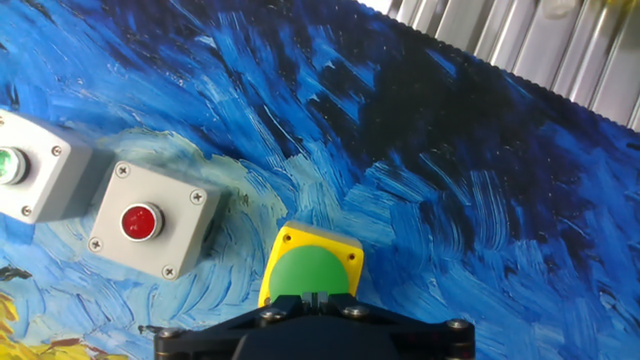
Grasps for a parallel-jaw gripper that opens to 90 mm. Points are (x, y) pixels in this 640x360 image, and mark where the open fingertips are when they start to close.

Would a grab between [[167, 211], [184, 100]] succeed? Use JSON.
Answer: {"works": false, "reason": "finger_hits_object"}

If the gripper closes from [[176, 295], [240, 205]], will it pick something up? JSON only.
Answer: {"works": false, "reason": "slips"}

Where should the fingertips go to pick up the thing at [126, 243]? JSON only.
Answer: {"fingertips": [[127, 268], [177, 167]]}

